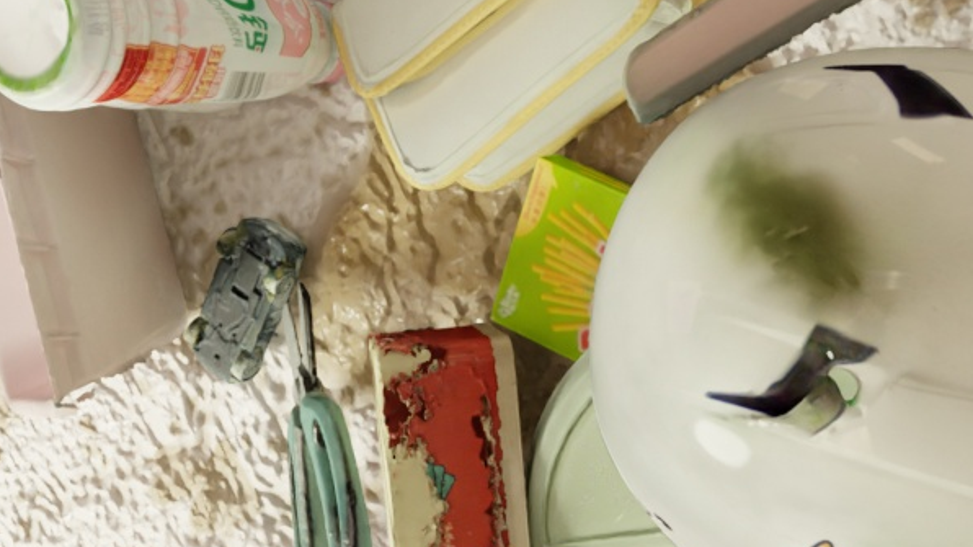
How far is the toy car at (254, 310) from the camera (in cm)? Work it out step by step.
Edge pixels: (273, 220), (219, 380)
Physical size ~ 8.7 cm
Size in the image = sqrt((273 - 219)**2 + (380 - 220)**2) = 169 px
Focal length ~ 1500 px
Depth = focal length * physical size / size in the image = 1500 * 8.7 / 169 = 77.2 cm
